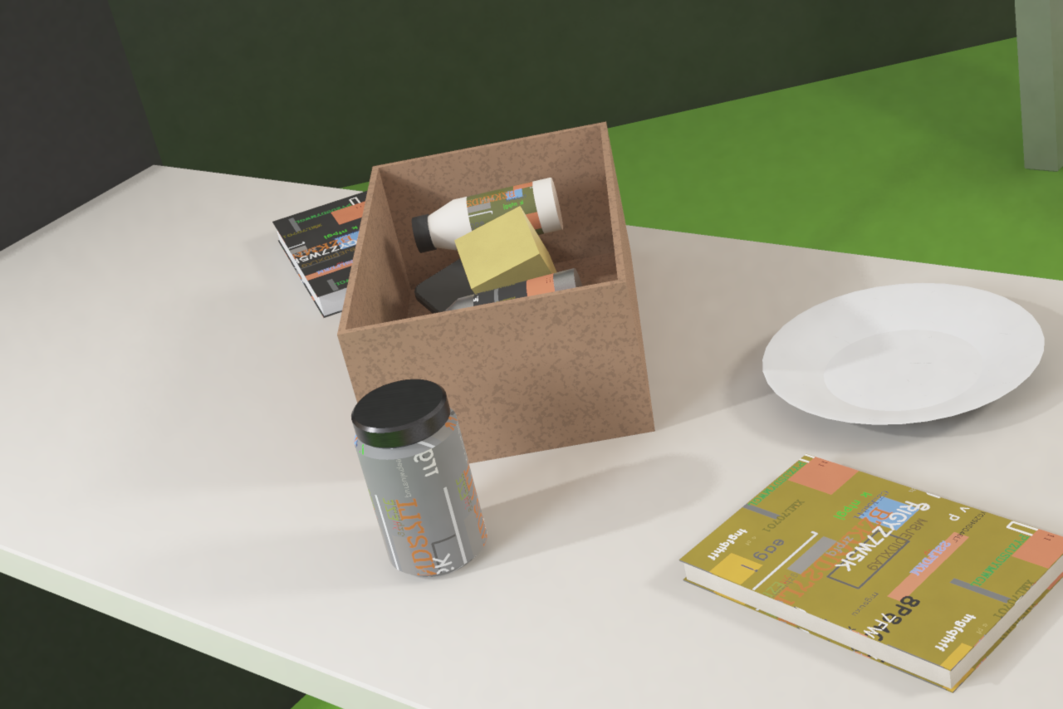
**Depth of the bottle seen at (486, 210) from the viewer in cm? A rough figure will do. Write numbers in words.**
One hundred twenty-nine centimetres

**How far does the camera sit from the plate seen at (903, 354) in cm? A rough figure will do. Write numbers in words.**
One hundred sixteen centimetres

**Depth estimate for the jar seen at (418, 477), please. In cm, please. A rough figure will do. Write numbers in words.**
One hundred centimetres

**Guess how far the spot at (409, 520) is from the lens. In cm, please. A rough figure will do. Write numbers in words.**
One hundred two centimetres

